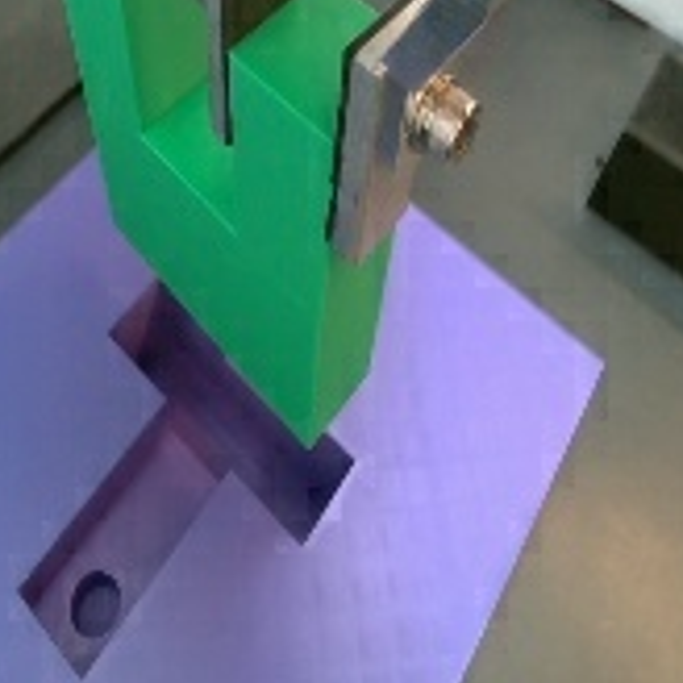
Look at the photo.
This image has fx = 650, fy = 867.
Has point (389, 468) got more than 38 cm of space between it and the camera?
No.

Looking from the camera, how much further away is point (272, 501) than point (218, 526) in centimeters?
4 cm.

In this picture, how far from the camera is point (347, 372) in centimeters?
20 cm.

